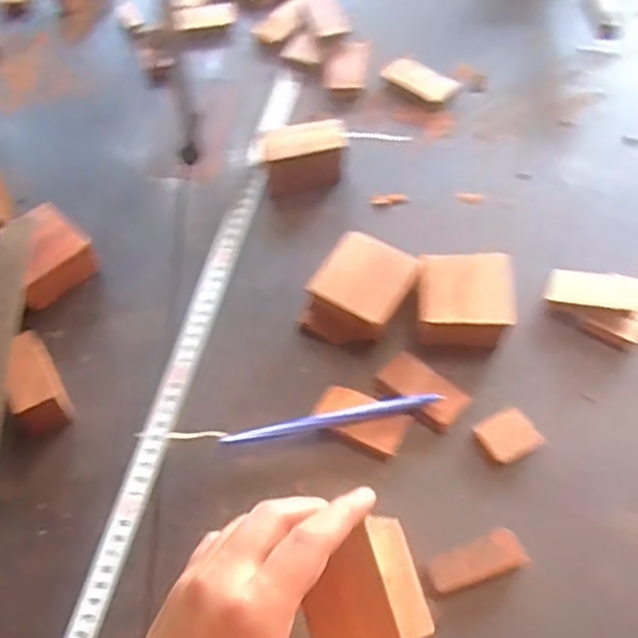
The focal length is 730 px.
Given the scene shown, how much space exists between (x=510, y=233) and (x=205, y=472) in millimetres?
283

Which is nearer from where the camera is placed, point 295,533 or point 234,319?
point 295,533

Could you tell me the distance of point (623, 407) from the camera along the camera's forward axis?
471mm

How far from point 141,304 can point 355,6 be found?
1.137 feet

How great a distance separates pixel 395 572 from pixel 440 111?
0.411m

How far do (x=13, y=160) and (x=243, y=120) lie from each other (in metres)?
0.189

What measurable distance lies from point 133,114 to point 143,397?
0.268 metres

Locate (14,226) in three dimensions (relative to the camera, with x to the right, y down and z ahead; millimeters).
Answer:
(-199, -57, 476)

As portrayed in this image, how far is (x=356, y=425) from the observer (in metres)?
0.456

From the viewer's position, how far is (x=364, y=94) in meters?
0.637

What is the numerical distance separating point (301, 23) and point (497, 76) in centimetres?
17.0

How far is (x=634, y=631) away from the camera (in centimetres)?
39.0

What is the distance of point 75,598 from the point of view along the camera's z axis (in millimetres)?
390

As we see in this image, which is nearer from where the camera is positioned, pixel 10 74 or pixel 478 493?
pixel 478 493

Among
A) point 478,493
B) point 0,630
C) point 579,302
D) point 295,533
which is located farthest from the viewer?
point 579,302

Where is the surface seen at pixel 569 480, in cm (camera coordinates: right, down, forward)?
(15.2, 10.1, 44.7)

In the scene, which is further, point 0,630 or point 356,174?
point 356,174

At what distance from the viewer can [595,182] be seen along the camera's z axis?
0.580m

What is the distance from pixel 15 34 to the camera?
26.61 inches

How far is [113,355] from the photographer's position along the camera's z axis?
489 millimetres

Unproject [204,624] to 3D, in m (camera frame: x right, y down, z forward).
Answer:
(-0.047, 0.126, 0.278)

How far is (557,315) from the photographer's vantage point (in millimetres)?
511

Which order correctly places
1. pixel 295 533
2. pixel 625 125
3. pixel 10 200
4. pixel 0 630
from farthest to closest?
pixel 625 125
pixel 10 200
pixel 0 630
pixel 295 533
